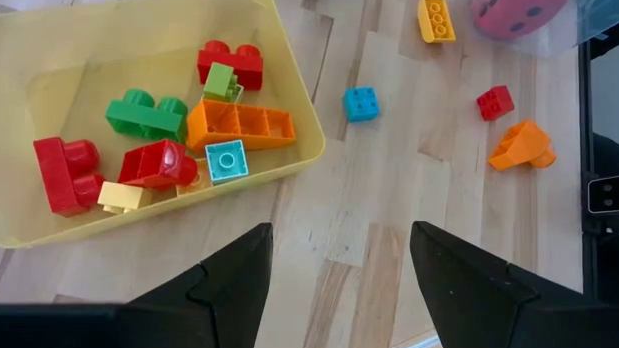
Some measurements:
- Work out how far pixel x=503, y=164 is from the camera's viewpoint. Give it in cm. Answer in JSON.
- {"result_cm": 37.9}
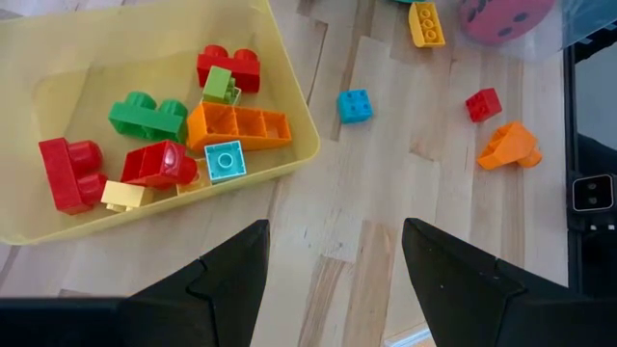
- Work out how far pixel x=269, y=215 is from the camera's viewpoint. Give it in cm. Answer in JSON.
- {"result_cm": 32.8}
